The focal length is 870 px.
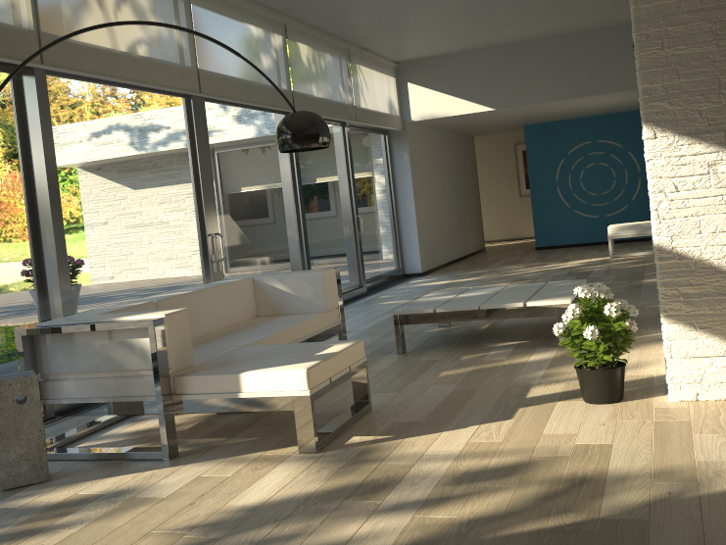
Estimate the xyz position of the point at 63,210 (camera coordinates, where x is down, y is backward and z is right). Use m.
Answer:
(-0.38, -5.29, -1.84)

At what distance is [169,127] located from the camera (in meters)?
6.52

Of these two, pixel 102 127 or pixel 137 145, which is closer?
pixel 102 127

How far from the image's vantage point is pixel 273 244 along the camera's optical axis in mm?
8101

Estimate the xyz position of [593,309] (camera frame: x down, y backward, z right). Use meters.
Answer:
(0.17, -4.11, 1.08)

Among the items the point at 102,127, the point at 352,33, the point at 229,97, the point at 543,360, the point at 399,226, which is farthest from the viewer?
the point at 399,226

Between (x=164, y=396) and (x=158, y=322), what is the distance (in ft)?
1.11

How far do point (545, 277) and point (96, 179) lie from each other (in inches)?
242

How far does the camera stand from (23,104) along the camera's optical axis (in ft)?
16.8

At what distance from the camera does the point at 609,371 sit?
13.4 feet

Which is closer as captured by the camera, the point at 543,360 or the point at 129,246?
the point at 543,360

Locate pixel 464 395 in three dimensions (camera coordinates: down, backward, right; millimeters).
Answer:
(648, -4631, 538)

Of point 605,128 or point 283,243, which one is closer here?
point 283,243

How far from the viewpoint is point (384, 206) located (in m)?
12.0

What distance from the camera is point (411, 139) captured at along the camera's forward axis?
12421 millimetres

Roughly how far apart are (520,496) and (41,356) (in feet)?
8.09

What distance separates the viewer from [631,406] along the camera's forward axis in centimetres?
405

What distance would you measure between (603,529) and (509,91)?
31.9 feet

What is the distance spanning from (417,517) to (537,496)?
0.42 metres

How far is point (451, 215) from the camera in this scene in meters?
14.4

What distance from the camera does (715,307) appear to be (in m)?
3.94

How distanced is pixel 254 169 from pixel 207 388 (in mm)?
4140

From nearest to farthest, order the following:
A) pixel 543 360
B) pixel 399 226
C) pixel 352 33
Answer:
1. pixel 543 360
2. pixel 352 33
3. pixel 399 226
